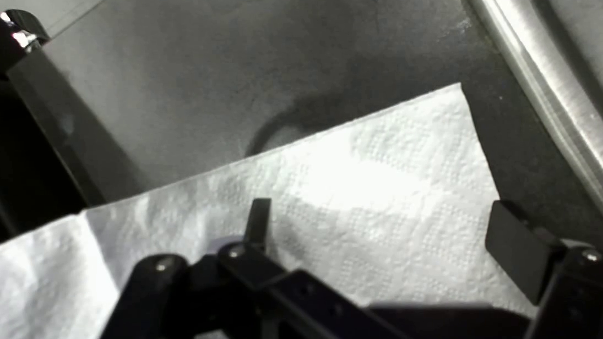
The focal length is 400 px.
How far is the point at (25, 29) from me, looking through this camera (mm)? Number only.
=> 273
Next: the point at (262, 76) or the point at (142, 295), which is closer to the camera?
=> point at (142, 295)
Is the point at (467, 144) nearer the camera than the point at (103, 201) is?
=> yes
